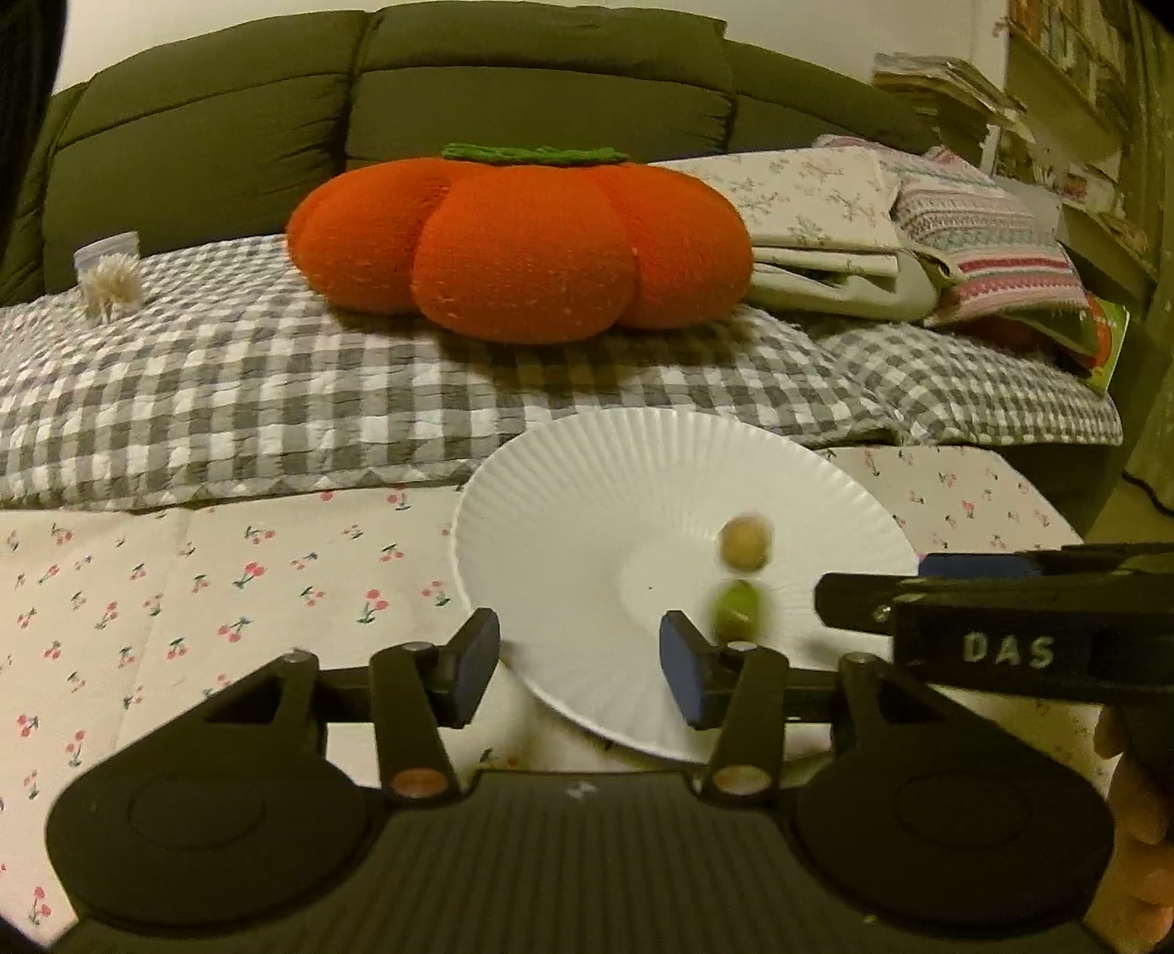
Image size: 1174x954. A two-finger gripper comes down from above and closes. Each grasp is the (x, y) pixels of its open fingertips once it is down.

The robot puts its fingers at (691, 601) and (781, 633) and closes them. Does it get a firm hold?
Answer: Yes

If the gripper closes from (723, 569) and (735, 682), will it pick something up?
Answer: Yes

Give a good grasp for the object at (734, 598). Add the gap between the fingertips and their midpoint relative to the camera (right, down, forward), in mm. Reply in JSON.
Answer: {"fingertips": [[688, 603], [781, 640]], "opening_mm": 44, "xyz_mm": [66, 55, 223]}

